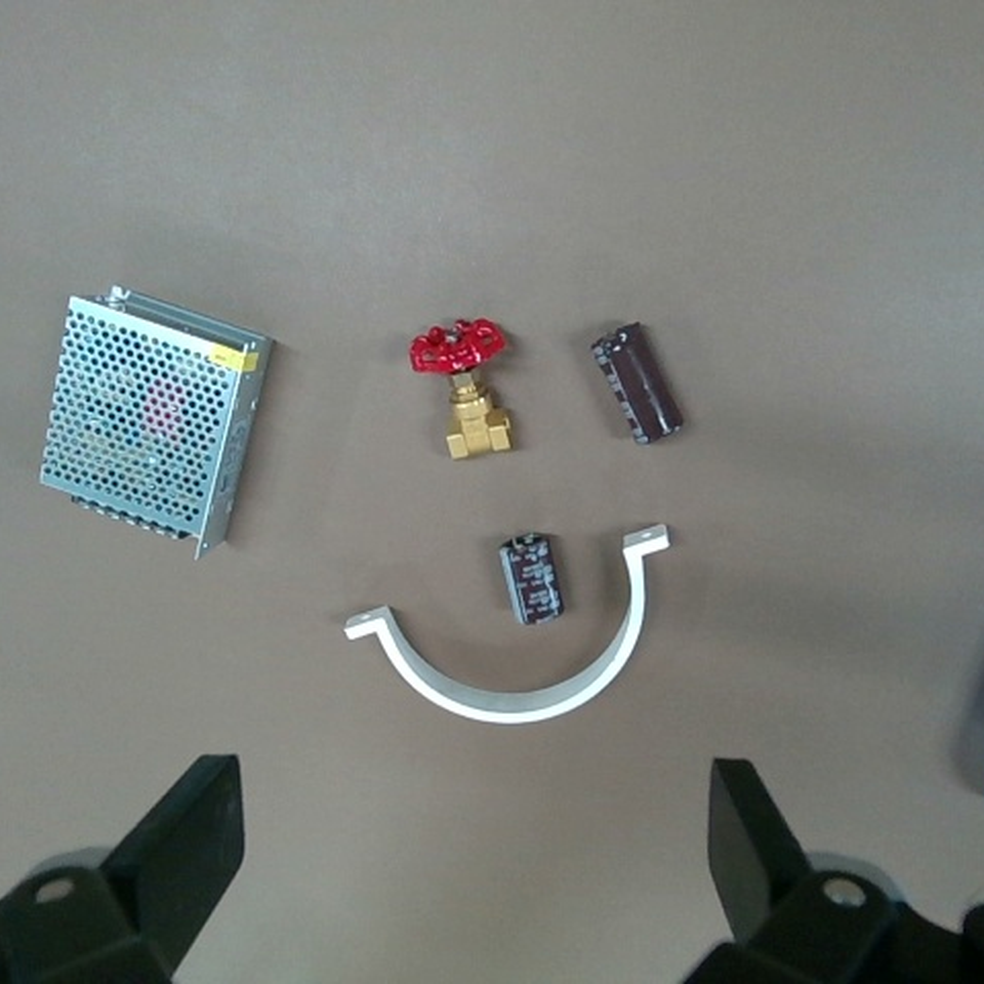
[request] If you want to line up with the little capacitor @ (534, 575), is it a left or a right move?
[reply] right
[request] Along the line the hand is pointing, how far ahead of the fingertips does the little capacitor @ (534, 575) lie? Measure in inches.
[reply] 11.5
